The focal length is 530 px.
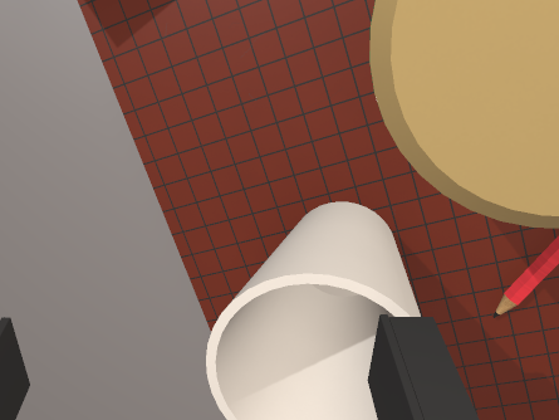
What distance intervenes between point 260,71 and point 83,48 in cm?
7.9

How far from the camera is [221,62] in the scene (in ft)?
0.710

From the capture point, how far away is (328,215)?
0.203 meters

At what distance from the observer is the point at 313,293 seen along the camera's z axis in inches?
9.17

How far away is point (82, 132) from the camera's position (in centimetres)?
24.0

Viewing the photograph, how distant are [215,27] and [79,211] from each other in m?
0.111

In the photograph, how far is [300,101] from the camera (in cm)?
21.5

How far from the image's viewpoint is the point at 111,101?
23.2 centimetres

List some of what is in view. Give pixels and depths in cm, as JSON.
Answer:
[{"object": "cup", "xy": [310, 330], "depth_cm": 21.3}, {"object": "can", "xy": [530, 96], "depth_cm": 9.7}]

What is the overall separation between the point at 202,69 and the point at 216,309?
113mm

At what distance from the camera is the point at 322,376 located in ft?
0.628

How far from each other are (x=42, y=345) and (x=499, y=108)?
26.9cm

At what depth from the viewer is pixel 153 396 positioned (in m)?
0.283

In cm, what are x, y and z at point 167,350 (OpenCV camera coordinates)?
(-5.8, 7.2, 27.1)

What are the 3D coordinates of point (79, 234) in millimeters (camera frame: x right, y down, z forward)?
(-98, 12, 258)
